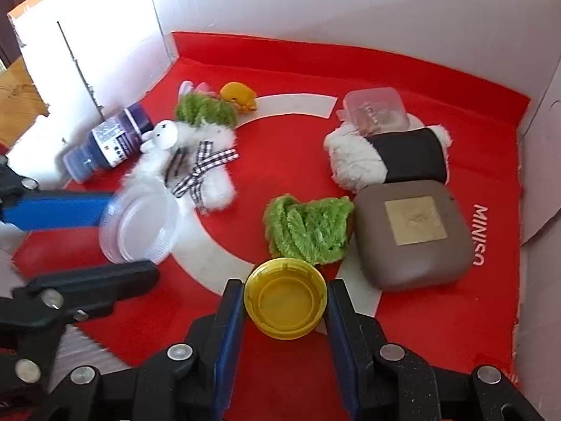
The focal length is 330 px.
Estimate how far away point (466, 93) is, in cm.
16.8
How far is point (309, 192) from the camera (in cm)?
15.9
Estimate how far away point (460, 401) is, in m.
0.060
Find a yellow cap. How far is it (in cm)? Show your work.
Position in the image: (285, 303)
Edges: (285, 257), (285, 340)
Size in the image = 340 - 257 = 83 px
Real size ≈ 3.1 cm
Depth = focal length × real size / size in the image = 330 × 3.1 / 83 = 12.3 cm
